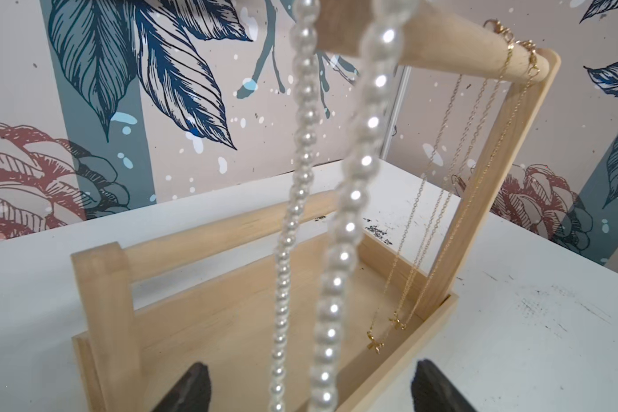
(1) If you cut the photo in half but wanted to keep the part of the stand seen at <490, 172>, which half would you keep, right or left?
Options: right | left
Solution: right
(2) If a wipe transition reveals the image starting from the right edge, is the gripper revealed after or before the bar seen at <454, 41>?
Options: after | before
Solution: after
